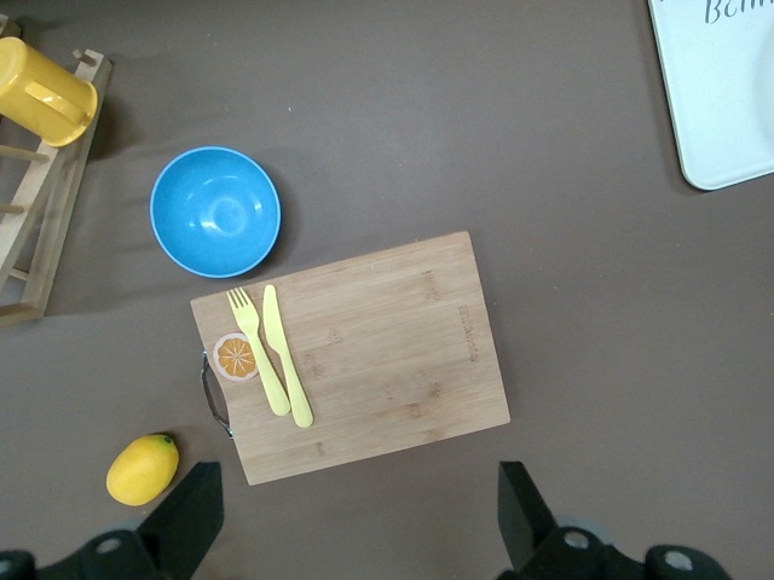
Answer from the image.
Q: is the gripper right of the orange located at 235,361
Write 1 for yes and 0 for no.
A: 1
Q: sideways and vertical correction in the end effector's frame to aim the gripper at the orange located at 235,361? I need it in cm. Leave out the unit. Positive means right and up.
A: (-17.0, -4.8)
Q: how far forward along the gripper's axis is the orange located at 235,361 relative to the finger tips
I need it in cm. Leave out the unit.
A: 37.3
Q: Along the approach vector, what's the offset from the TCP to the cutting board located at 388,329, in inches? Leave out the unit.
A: 15.0
